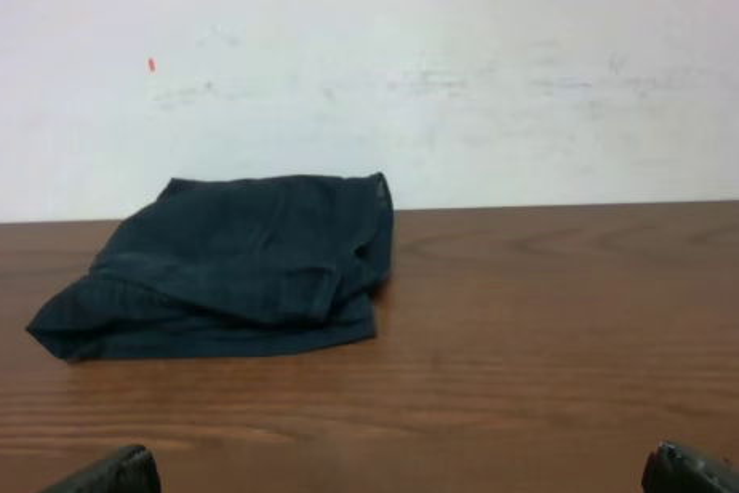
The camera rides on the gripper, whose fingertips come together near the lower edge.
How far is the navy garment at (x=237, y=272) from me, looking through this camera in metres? 0.381
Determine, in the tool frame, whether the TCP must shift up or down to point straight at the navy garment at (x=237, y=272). down
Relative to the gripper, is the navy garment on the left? Yes.
